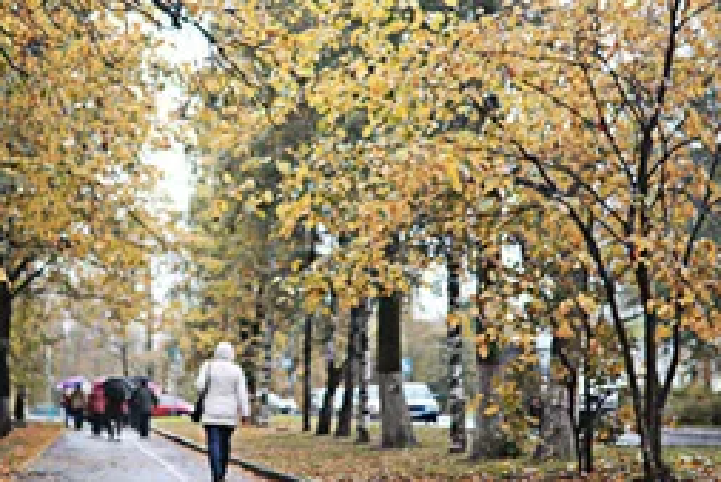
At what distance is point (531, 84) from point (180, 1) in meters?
5.49

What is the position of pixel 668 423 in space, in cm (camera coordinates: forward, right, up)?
(4535, 920, -552)

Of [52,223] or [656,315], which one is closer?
[656,315]

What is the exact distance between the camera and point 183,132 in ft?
63.2

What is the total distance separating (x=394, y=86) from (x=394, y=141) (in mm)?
1883

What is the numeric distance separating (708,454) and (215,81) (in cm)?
1361

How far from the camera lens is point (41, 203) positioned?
65.4 feet

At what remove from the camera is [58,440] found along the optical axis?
45588 mm

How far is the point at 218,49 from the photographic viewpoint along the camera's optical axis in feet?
37.3

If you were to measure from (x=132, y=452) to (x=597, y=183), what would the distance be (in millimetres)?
21745

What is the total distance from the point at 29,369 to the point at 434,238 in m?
41.8

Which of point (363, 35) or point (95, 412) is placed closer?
point (363, 35)

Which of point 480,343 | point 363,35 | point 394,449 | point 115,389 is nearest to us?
point 363,35

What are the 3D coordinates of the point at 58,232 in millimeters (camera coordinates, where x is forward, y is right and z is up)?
(21210, -4497, 129)

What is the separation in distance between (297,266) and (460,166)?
14.4 m

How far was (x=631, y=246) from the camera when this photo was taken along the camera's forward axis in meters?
15.4

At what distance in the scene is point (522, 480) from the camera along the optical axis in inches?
718

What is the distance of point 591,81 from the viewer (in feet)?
51.2

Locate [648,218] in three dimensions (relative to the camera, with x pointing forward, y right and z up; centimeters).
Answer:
(1558, 296, 24)

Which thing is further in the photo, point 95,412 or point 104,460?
point 95,412

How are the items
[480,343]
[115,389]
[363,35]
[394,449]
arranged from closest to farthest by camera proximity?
1. [363,35]
2. [480,343]
3. [394,449]
4. [115,389]

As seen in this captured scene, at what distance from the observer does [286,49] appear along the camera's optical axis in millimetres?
11524

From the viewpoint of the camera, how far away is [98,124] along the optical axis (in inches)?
732
